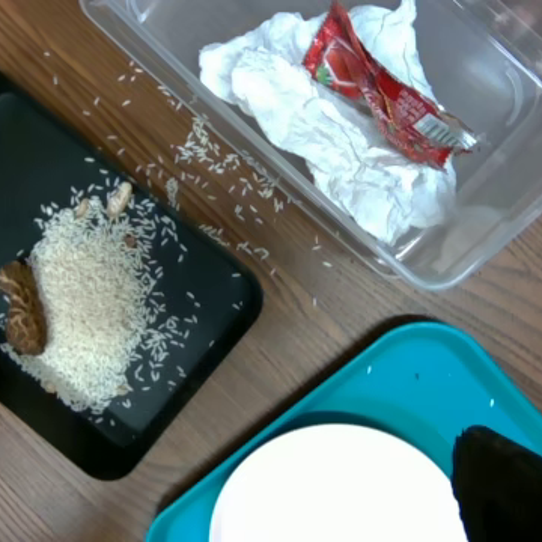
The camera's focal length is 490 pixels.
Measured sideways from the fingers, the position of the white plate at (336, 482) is three inches right.
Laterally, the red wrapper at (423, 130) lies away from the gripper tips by five inches right.
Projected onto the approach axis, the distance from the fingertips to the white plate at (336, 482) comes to seven inches.
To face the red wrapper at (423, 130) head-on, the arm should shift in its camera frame up.
